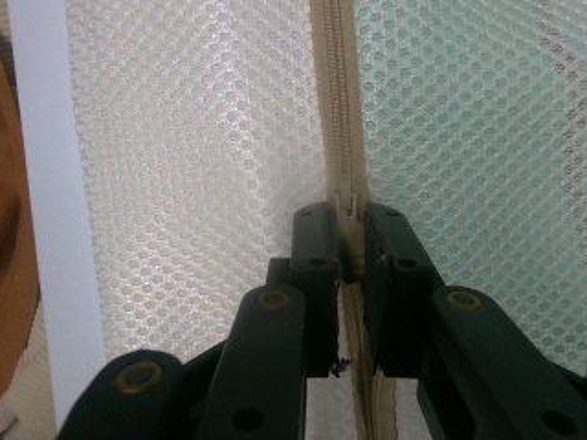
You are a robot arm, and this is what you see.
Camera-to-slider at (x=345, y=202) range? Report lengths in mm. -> 102
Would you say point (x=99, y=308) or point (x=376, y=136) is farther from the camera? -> point (x=99, y=308)
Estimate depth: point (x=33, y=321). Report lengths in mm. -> 203
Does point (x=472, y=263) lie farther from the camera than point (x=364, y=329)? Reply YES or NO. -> YES.
